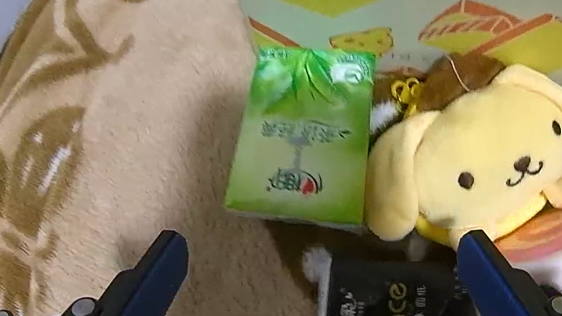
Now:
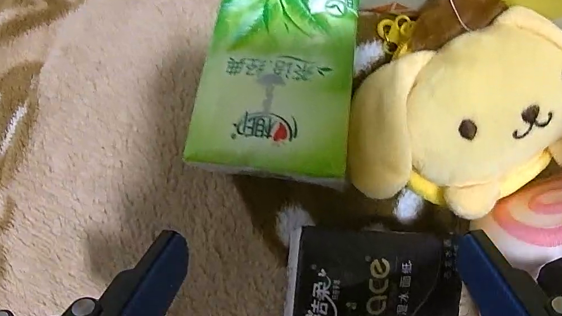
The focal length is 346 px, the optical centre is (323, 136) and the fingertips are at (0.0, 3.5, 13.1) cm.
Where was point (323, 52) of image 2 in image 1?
[343, 117]
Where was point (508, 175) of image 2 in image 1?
[504, 217]
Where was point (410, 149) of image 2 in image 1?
[417, 197]
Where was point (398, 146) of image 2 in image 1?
[407, 195]
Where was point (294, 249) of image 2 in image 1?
[324, 276]
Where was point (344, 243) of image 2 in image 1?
[368, 270]
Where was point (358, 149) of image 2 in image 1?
[373, 199]
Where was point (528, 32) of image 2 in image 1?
[522, 89]
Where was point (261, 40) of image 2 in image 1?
[291, 106]
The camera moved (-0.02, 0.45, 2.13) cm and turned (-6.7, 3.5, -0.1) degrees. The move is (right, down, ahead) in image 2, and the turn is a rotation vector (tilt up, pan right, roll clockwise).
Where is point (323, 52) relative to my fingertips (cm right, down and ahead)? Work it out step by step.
Same point in image 1: (343, 117)
Lens distortion: small
With the camera's turn undone = (343, 117) rotated by (6.7, -3.5, 0.1) degrees = (322, 76)
Parallax in y = 76 - 52 = 24 px
Pixels from centre = 76 - 136 = -60 px
Depth = (focal length * move down - pixels from centre * move ahead) / parallax = (346 * 0.45 - (-60) * 2.13) / 24 = (155.7 - (-127.8)) / 24 = 283.5 / 24 = 11.8 cm
Right of the camera = (x - centre x) * depth / focal length = (323 - 323) * 11.8 / 346 = 0.0 cm
Down from the camera = (y - centre y) * depth / focal length = (52 - 136) * 11.8 / 346 = -2.9 cm
Offset = (right, down, depth) - fingertips = (0.0, -2.9, 11.8) - (0.0, 3.5, 13.1) = (0.0, -6.4, -1.3) cm
Would the fingertips close on that exact spot? no
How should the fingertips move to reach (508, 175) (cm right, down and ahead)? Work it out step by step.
Same point in image 1: (504, 217)
Lens distortion: too large to triangulate
Depth by eye ~ 11.5 cm
Right of the camera ~ 6.9 cm
Down from the camera ~ 1.4 cm
Offset = (right, down, depth) - fingertips = (6.9, 1.4, 11.5) - (0.0, 3.5, 13.1) = (6.9, -2.1, -1.6) cm
Would the fingertips close on that exact spot? no
